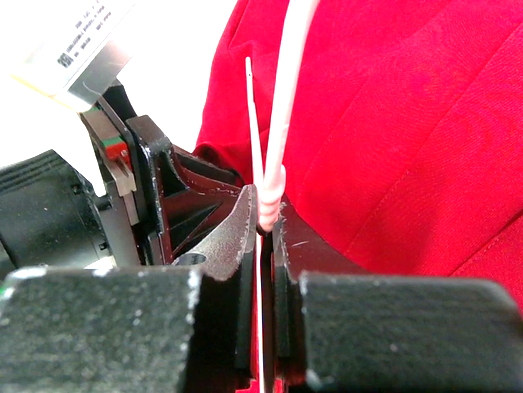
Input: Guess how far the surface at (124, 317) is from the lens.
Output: It's roughly 1.3 inches from the lens.
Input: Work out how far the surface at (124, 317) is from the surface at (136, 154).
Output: I'd say 4.7 inches.
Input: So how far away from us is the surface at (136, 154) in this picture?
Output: Close to 5.5 inches.
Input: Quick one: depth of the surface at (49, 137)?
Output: 4.7 inches from the camera.
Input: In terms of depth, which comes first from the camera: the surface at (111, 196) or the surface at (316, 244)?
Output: I'd say the surface at (316, 244).
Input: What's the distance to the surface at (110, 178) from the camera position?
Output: Maybe 5.3 inches.
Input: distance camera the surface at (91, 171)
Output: 5.1 inches from the camera.
